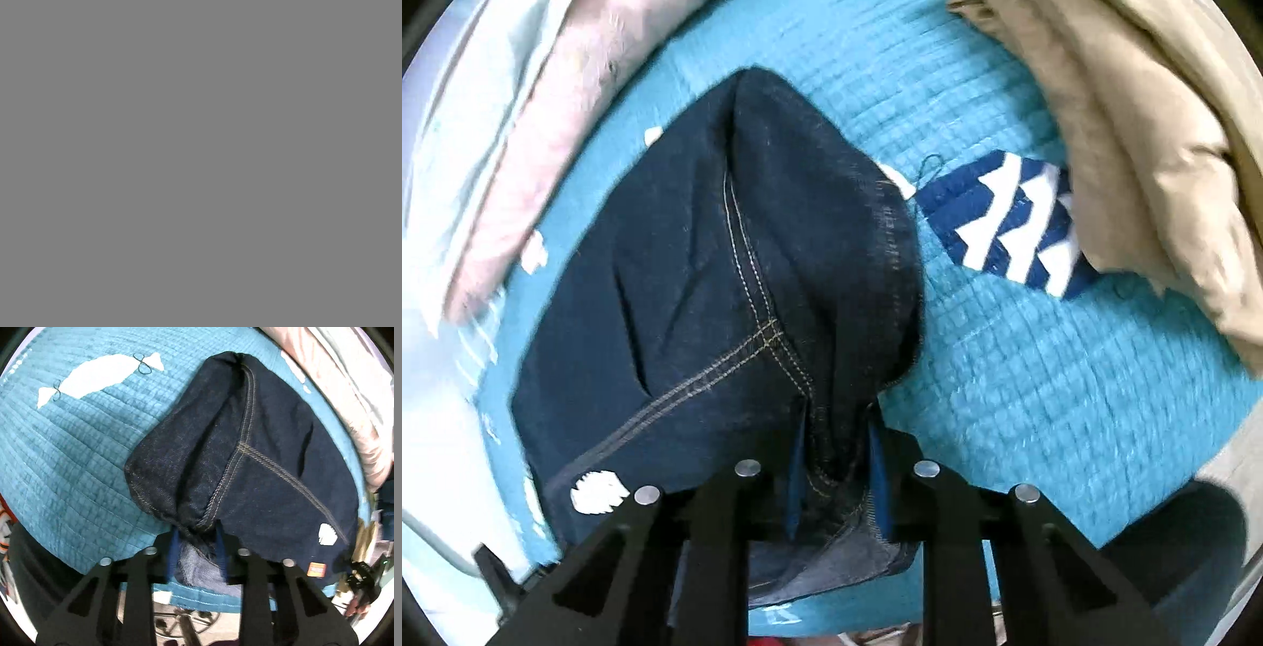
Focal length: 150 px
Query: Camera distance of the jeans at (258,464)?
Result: In camera coordinates, the jeans at (258,464) has a depth of 14.3cm.
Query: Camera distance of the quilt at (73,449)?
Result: In camera coordinates, the quilt at (73,449) has a depth of 9.7cm.
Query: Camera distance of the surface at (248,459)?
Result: In camera coordinates, the surface at (248,459) has a depth of 14.0cm.
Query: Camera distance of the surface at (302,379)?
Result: In camera coordinates, the surface at (302,379) has a depth of 21.8cm.
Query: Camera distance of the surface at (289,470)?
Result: In camera coordinates, the surface at (289,470) has a depth of 15.4cm.
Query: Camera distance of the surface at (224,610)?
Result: In camera coordinates, the surface at (224,610) has a depth of 13.6cm.
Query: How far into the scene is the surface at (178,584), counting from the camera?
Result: The camera sees the surface at (178,584) at a depth of 12.2cm.
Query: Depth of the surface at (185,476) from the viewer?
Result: The range from the camera to the surface at (185,476) is 12.6cm.
